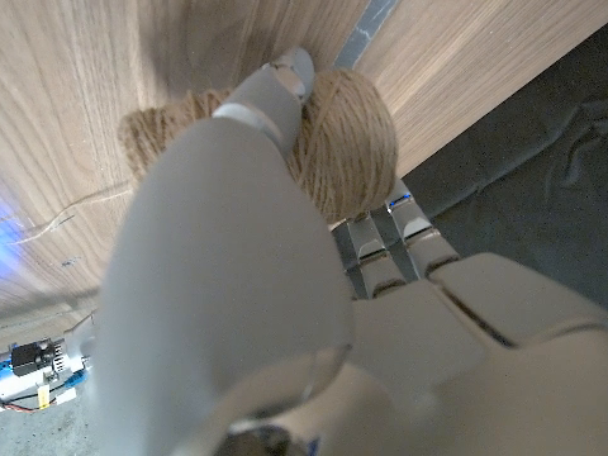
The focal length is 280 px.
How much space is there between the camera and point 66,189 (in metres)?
0.228

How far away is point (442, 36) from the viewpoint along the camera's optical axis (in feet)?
0.711

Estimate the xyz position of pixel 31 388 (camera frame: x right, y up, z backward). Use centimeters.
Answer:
(-36.4, -19.7, -37.5)

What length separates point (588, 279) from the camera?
0.296 meters

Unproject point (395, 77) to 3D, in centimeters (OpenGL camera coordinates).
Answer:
(7.9, 11.8, -24.3)

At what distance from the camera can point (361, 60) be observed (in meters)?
0.210

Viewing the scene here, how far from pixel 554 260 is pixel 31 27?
46.4 centimetres

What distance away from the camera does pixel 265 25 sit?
0.531 ft

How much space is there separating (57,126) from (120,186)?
0.079 m

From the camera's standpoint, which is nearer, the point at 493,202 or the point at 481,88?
the point at 481,88

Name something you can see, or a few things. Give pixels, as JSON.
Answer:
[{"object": "spool", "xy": [343, 133]}]

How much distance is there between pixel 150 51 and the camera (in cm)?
15.3

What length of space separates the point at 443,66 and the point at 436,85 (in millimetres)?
22

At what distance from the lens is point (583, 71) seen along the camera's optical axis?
29.0 cm

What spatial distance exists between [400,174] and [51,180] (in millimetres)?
433

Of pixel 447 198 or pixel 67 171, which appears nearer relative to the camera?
pixel 67 171

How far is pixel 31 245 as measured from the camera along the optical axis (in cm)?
28.4

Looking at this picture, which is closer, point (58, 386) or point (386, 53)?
point (386, 53)
